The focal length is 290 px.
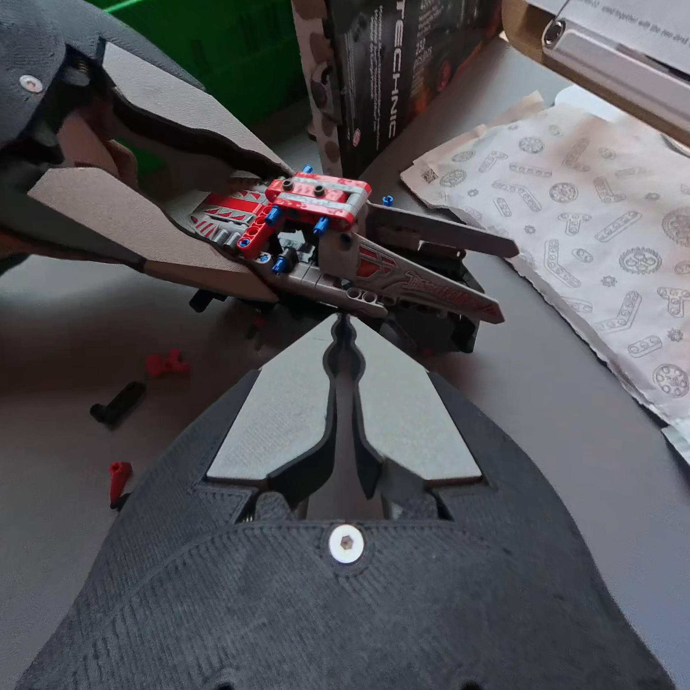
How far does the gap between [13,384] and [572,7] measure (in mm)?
455

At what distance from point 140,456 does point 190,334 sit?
8.5 cm

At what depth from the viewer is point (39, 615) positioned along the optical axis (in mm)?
153

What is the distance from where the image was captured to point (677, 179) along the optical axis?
0.195 m

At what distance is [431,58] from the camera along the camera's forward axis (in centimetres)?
24.9

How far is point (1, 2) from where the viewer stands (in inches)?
4.11

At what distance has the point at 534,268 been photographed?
0.198 metres

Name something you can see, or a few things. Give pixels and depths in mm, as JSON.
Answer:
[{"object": "model", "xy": [321, 201], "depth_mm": 126}, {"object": "printed paper bag", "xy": [578, 242], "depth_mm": 197}, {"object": "grey beam", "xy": [367, 297], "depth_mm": 140}, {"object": "green bin", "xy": [224, 48], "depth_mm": 242}]

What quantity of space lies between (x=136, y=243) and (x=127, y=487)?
0.478 ft

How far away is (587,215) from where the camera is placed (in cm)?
20.1

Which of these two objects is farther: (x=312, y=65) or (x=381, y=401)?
(x=312, y=65)

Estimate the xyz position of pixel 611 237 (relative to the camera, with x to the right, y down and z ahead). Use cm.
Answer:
(17.7, -7.2, 19.2)

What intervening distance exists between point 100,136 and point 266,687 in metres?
0.213

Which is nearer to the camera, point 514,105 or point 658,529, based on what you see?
point 658,529

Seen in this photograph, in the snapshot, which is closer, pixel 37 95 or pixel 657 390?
pixel 37 95

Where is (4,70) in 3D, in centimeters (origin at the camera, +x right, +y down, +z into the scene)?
(-12.1, -9.8, 10.3)

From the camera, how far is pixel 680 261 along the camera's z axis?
0.585 feet

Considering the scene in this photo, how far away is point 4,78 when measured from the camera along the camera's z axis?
0.337ft
